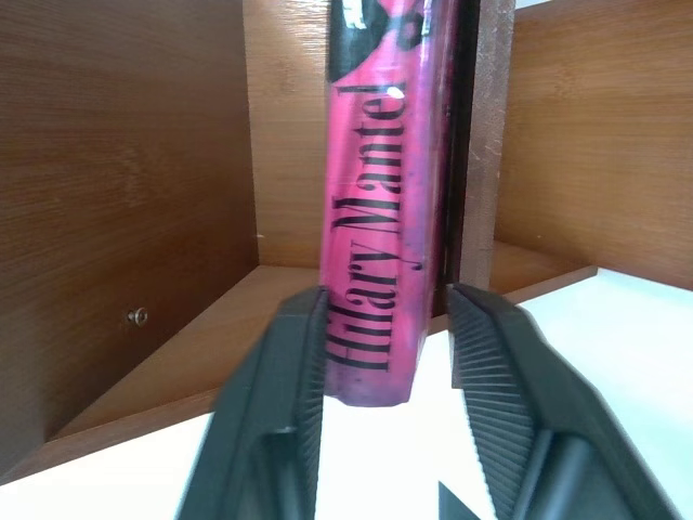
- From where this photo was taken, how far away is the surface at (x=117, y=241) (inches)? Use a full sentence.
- Measured from the camera, the surface at (x=117, y=241) is 6.1 inches away.
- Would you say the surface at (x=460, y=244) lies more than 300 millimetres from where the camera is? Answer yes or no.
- no
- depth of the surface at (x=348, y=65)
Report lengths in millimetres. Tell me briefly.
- The surface at (x=348, y=65) sits 86 millimetres from the camera.
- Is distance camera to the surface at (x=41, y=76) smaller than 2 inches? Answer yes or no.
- no
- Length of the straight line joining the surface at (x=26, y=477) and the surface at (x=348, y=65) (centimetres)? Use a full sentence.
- The actual distance between the surface at (x=26, y=477) and the surface at (x=348, y=65) is close to 13.7 centimetres.
